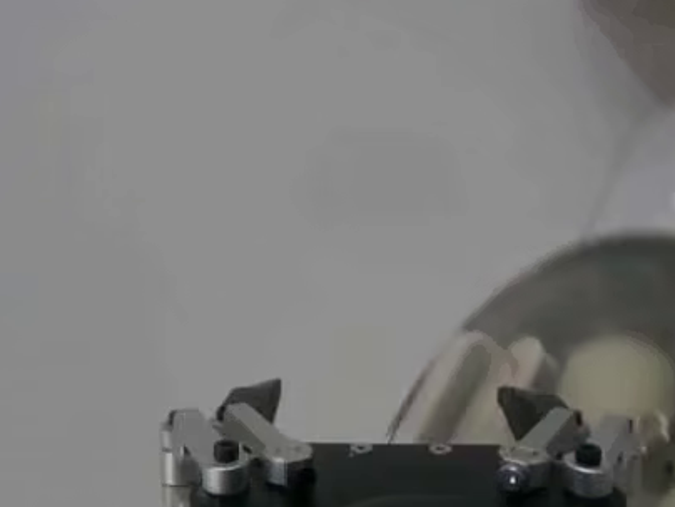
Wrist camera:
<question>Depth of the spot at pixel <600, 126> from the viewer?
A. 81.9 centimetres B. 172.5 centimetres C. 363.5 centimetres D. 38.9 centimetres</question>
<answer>A</answer>
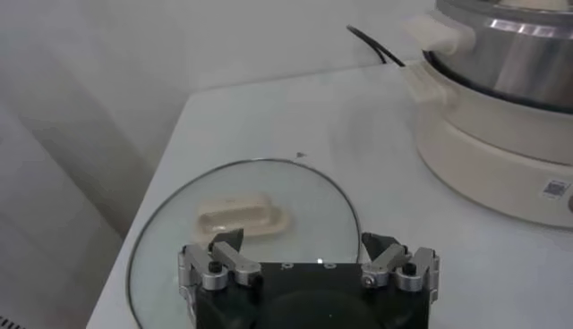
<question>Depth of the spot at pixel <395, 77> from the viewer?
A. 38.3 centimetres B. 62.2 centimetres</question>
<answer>B</answer>
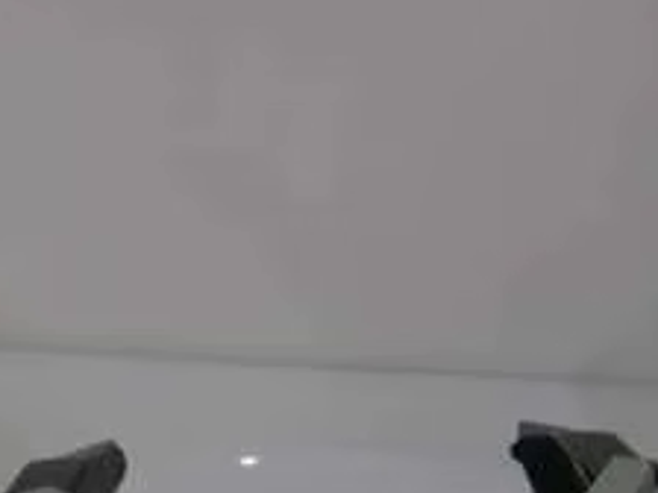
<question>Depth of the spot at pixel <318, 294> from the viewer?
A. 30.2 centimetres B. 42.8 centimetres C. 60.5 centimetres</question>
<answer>C</answer>
